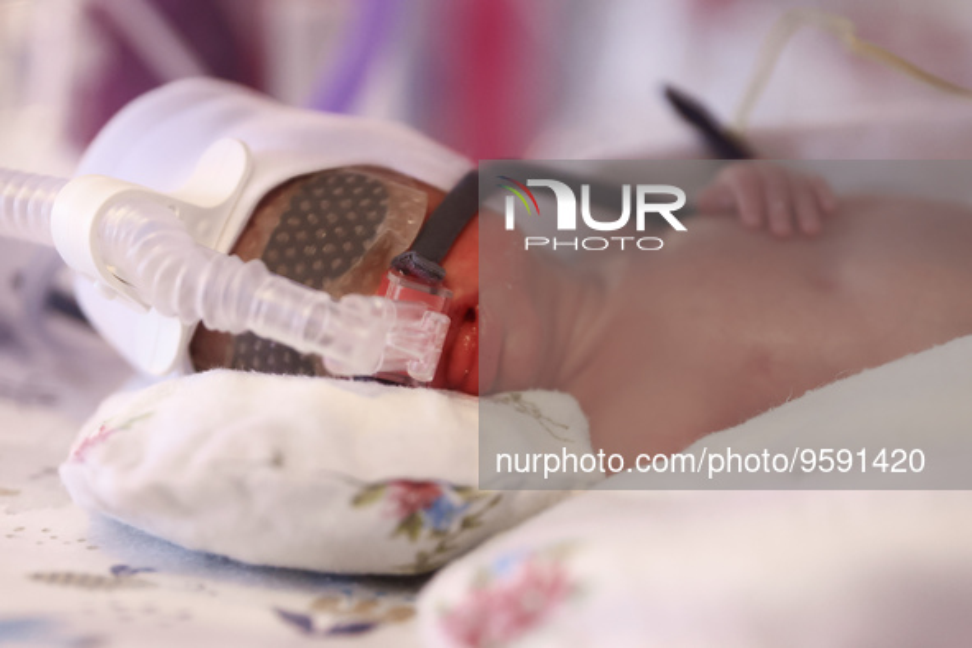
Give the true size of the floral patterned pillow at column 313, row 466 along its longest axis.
13.0 cm.
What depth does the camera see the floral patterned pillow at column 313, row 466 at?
29.4 cm.
